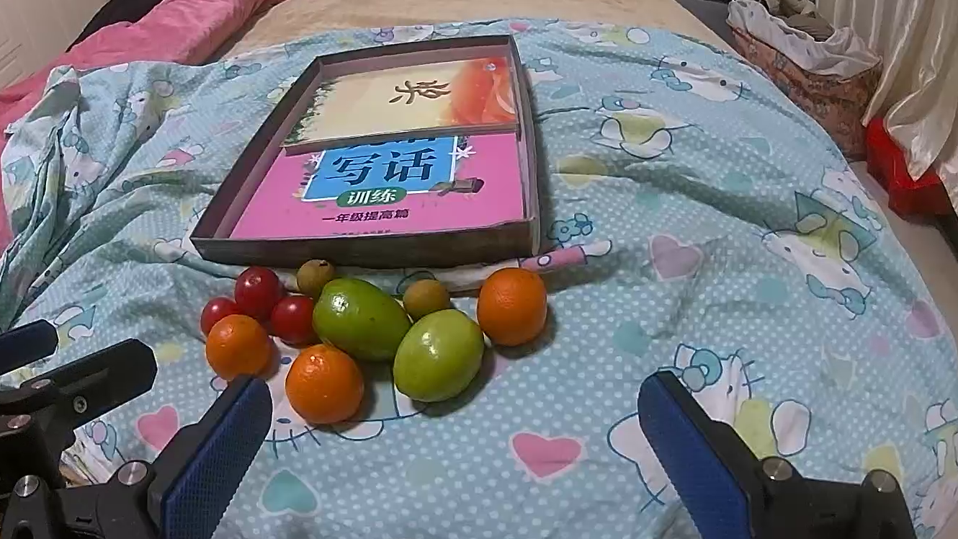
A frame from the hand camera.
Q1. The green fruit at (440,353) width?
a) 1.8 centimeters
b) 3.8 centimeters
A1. b

